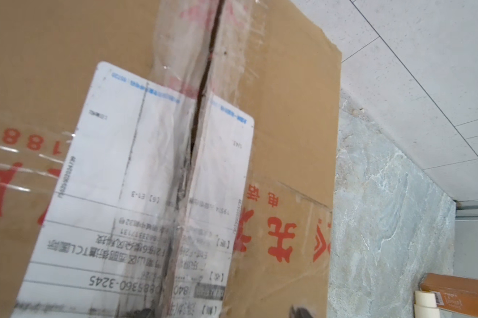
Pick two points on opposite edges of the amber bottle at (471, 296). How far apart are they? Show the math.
True span: about 5.2 cm
Opposite edges: (468, 314), (476, 279)
Apparent span = sqrt((476 - 468)^2 + (314 - 279)^2) = 36 px
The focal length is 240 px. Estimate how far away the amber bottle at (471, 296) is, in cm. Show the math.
Depth = focal length * true span / apparent span = 240 * 5.2 / 36 = 34.7 cm
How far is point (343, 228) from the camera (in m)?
0.351
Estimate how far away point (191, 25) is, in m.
0.119
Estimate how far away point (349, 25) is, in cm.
33.2
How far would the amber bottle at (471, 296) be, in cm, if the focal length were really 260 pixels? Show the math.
Depth = focal length * true span / apparent span = 260 * 5.2 / 36 = 37.6 cm
